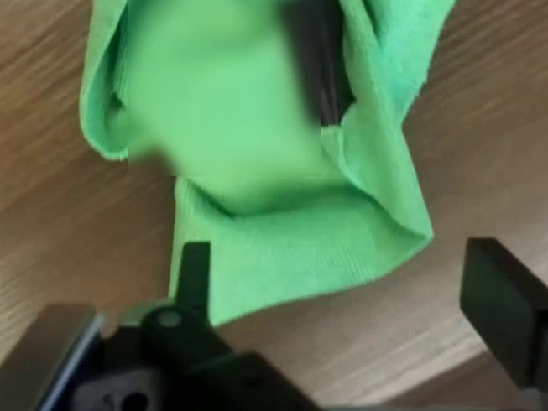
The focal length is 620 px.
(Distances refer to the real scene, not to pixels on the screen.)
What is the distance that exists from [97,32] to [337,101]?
86 mm

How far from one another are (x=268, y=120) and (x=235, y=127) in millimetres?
13

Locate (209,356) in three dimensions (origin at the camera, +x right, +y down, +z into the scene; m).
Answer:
(-0.011, 0.025, 0.103)

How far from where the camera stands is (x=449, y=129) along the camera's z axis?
0.249 meters

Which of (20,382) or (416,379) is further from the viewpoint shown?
(416,379)

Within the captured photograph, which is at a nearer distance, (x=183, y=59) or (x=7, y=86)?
(x=183, y=59)

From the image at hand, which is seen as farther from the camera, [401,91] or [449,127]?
[449,127]

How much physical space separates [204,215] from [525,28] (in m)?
0.139

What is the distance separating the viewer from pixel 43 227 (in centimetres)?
25.9

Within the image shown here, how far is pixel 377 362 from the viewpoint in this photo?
289mm

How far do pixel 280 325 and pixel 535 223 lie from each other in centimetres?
11.8

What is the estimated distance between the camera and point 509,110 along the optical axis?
248mm

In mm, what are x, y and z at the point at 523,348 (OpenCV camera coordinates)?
(54, 31, 138)

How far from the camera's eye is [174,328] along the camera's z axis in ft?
0.378

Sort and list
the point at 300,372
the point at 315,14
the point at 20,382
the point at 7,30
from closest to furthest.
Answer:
the point at 20,382
the point at 315,14
the point at 7,30
the point at 300,372

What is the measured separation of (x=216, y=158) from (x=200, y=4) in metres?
0.055

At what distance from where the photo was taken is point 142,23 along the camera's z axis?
215 millimetres

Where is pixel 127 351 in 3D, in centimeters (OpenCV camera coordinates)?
(-2.8, 2.8, 11.6)

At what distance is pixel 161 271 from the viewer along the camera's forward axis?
0.269 meters

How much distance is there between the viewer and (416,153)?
25.2 centimetres

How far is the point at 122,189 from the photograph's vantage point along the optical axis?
254 mm

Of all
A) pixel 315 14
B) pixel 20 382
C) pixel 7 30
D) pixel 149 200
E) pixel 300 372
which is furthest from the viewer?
pixel 300 372

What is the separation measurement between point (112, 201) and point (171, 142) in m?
0.046
